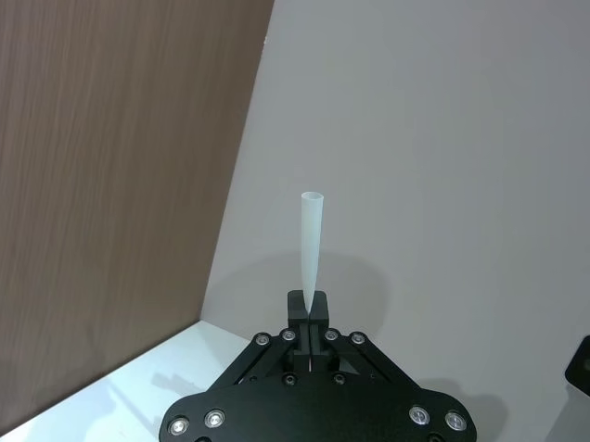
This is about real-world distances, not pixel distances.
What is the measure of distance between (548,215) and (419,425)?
2.049 ft

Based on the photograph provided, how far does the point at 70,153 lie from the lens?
392mm

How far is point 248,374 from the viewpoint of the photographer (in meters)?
0.133

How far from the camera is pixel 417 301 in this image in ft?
2.211

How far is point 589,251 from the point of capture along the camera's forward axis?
1.898 feet

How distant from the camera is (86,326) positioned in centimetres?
49.4

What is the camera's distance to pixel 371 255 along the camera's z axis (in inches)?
27.18

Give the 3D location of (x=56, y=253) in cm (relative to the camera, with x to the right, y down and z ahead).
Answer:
(-27.4, 3.7, 41.3)

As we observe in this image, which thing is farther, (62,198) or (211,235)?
(211,235)

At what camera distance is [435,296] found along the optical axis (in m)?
0.662

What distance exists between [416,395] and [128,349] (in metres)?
0.607

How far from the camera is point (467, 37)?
0.599 m

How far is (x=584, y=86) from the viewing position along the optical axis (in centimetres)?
55.8

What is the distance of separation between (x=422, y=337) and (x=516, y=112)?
1.385 ft

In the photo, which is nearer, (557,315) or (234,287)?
(557,315)

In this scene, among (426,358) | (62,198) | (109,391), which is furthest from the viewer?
(426,358)

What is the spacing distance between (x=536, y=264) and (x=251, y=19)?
64.7 centimetres

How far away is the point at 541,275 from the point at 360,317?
1.044 ft

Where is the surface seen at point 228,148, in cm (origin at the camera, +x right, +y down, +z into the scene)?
(-12.9, -14.0, 71.0)

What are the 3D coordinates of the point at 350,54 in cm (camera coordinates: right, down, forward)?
(10.0, -30.1, 65.8)

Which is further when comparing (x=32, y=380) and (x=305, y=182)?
(x=305, y=182)

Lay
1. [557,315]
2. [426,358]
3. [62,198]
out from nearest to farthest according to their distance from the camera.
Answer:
[62,198] < [557,315] < [426,358]

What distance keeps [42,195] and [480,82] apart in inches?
25.41
